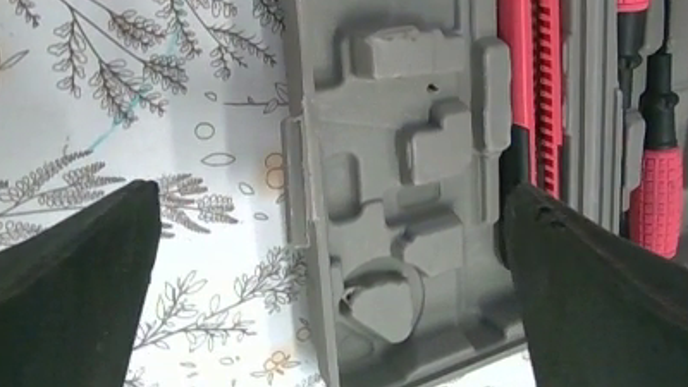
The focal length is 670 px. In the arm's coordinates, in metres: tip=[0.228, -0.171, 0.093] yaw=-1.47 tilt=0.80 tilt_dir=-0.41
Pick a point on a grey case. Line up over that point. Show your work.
Grey case: at (398, 126)
Going straight down, the gripper lands at: (217, 124)
Offset right in the picture ≈ 0.064 m
Offset up in the picture ≈ -0.005 m
Picture right, in the arm's axes = (cos(yaw), sin(yaw)) = (cos(-1.47), sin(-1.47)) = (0.101, -0.995)
Picture up, in the arm's axes = (-sin(yaw), cos(yaw)) = (0.995, 0.101)
Move = offset right × picture right + offset up × picture up = 0.064 × (0.101, -0.995) + (-0.005) × (0.995, 0.101) = (0.001, -0.064) m
New position = tip + move = (0.228, -0.171) + (0.001, -0.064) = (0.229, -0.235) m
Length of the move = √(0.001² + (-0.064)²) = 0.064 m
Lined up before moving (within 0.02 m)? 0.064 ≥ 0.02, so no
